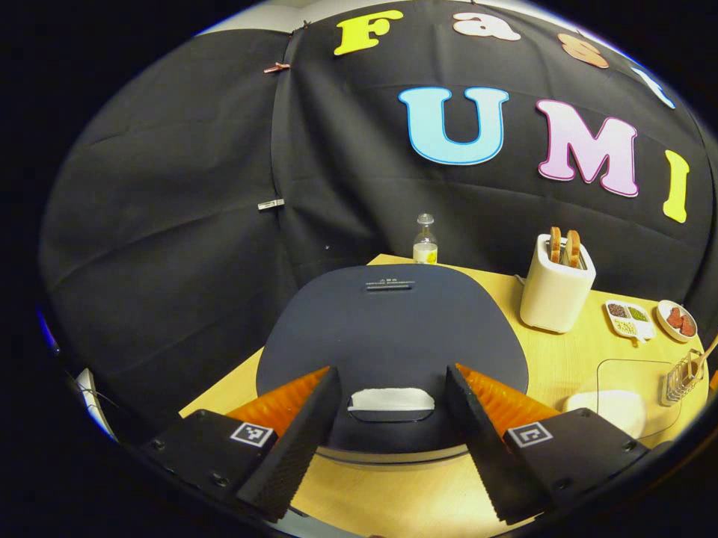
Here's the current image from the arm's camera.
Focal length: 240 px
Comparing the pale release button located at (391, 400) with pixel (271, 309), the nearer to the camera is the pale release button located at (391, 400).
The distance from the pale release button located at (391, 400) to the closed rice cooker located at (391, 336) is 63 mm.
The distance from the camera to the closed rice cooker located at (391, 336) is 183 mm.
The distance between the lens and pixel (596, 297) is 409 mm.
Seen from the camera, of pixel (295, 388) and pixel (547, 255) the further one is pixel (547, 255).
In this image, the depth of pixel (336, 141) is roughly 709 mm.
